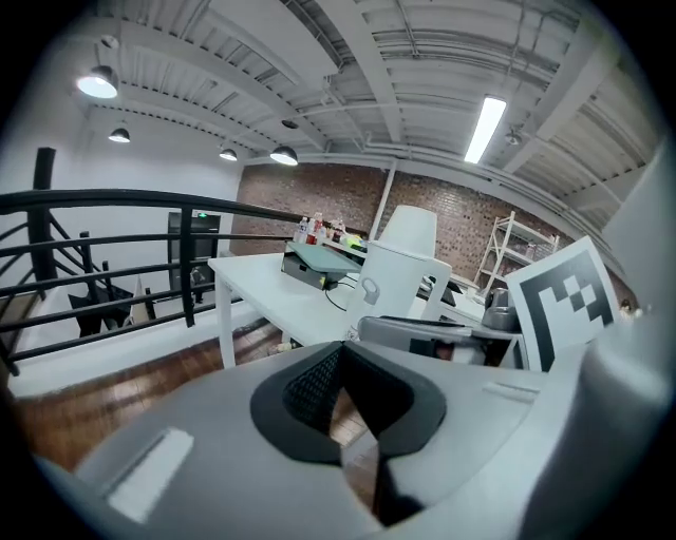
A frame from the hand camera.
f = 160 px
the spot at 244,345 depth (from camera) (metres) = 1.045
3D dist the spot at 393,226 to the spot at 304,338 (metres) = 0.420
the spot at 300,185 or the spot at 473,182 in front = spot at 473,182
distance from camera to the spot at 393,226 (metres) = 0.496
the spot at 389,224 depth from viewpoint (metres) = 0.522
range to the spot at 464,195 (metres) = 2.327
